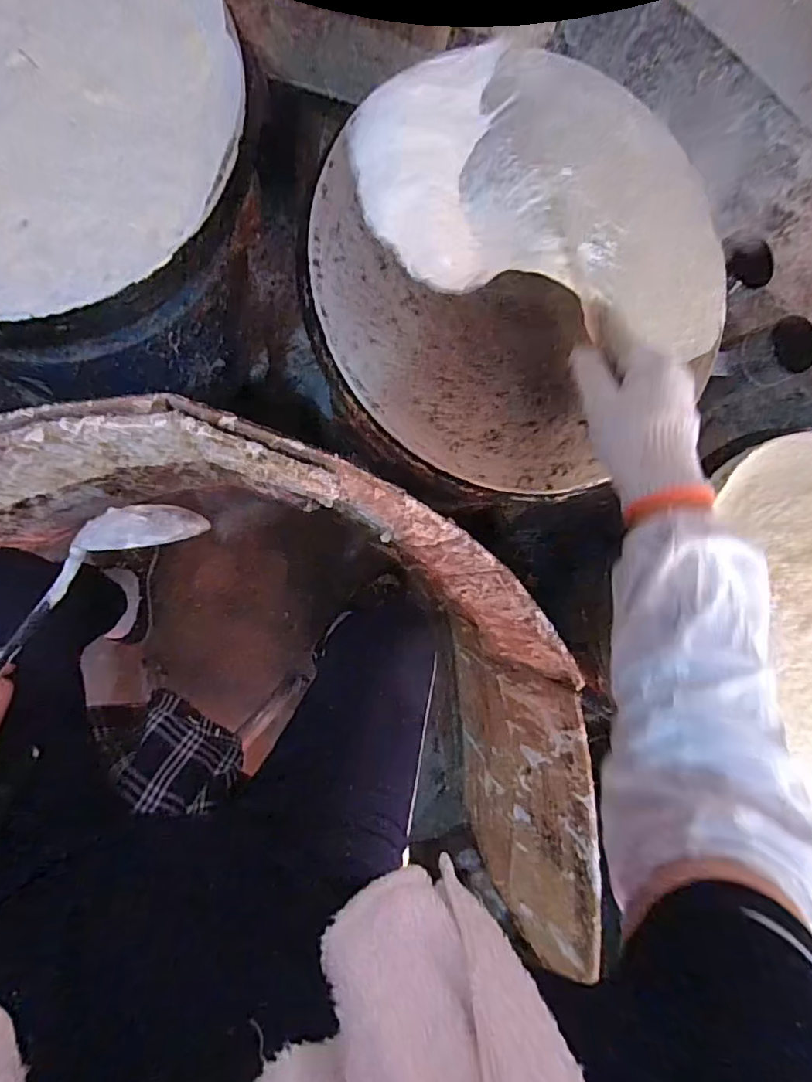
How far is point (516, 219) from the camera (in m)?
0.453
